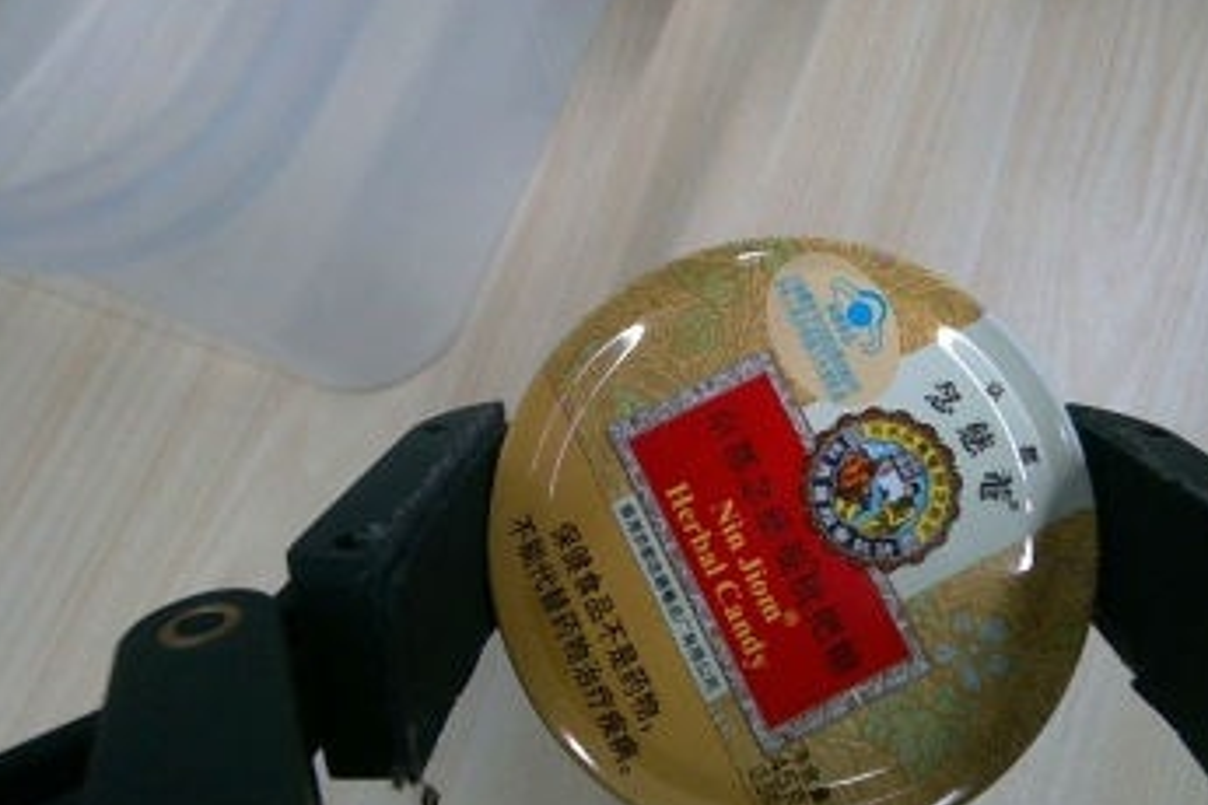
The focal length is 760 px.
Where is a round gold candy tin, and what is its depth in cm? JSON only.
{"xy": [793, 547], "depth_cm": 8.2}
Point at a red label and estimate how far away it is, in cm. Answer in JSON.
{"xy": [793, 603], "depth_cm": 8.1}
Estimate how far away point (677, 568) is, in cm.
8.2
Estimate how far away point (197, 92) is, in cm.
21.8
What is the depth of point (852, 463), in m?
0.082
